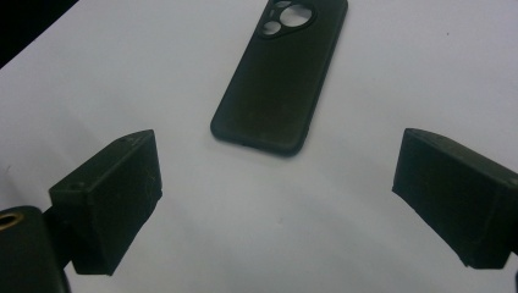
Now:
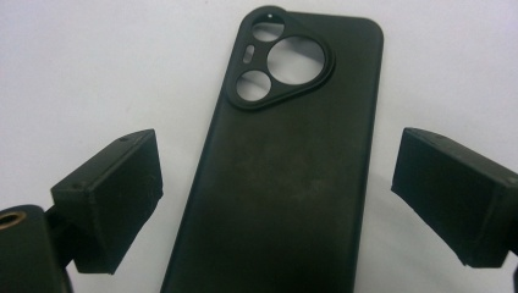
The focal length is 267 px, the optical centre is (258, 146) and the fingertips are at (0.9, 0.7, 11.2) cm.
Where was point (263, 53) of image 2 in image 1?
[278, 12]
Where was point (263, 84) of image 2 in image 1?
[276, 27]
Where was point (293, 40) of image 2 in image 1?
[296, 8]
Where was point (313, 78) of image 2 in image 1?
[305, 25]
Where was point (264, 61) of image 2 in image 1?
[278, 16]
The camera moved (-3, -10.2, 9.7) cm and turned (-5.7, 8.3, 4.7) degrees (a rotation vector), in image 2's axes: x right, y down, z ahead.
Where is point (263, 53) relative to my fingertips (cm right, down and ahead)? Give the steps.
In image 1: (278, 12)
Lens distortion: small
Corrected for the turn = (278, 12) rotated by (5.7, -8.3, -4.7) degrees = (226, -23)
Disparity in y = -23 - 53 = -76 px
Pixels from centre = -23 - 146 = -169 px
Depth = (focal length · move down - pixels from centre · move ahead) / disparity = (267 · (-10.2) - (-169) · 9.7) / (-76) = (-2723.4 - (-1639.3)) / (-76) = -1084.1 / (-76) = 14.3 cm
Right of the camera = (x - centre x) · depth / focal length = (263 - 258) · 14.3 / 267 = 0.3 cm
Down from the camera = (y - centre y) · depth / focal length = (53 - 146) · 14.3 / 267 = -5.0 cm
From the fingertips = (right, down, depth) - fingertips = (0.3, -5.0, 14.3) - (0.9, 0.7, 11.2) = (-0.6, -5.7, 3.1) cm
Would the fingertips close on that exact spot? no
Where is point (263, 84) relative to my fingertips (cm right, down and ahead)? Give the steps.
In image 1: (276, 27)
Lens distortion: small
Corrected for the turn = (276, 27) rotated by (5.7, -8.3, -4.7) degrees = (226, -6)
Disparity in y = -6 - 84 = -90 px
Pixels from centre = -6 - 146 = -152 px
Depth = (focal length · move down - pixels from centre · move ahead) / disparity = (267 · (-10.2) - (-152) · 9.7) / (-90) = (-2723.4 - (-1474.4)) / (-90) = -1249 / (-90) = 13.9 cm
Right of the camera = (x - centre x) · depth / focal length = (263 - 258) · 13.9 / 267 = 0.3 cm
Down from the camera = (y - centre y) · depth / focal length = (84 - 146) · 13.9 / 267 = -3.2 cm
From the fingertips = (right, down, depth) - fingertips = (0.3, -3.2, 13.9) - (0.9, 0.7, 11.2) = (-0.6, -3.9, 2.7) cm
Would the fingertips close on that exact spot? no
